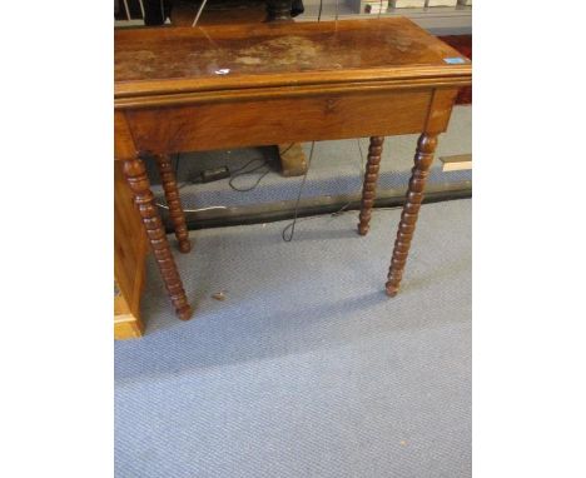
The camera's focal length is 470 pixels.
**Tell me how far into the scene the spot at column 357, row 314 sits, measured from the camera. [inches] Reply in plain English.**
The camera is 61.1 inches from the spot at column 357, row 314.

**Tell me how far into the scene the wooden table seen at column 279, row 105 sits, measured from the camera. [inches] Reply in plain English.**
The wooden table seen at column 279, row 105 sits about 42.1 inches away.

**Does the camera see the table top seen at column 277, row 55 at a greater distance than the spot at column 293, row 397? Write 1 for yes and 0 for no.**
0

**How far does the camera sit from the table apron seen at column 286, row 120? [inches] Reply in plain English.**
Around 43.2 inches.

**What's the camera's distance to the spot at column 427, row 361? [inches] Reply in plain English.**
About 56.3 inches from the camera.

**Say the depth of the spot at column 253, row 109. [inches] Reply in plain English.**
Maybe 42.0 inches.

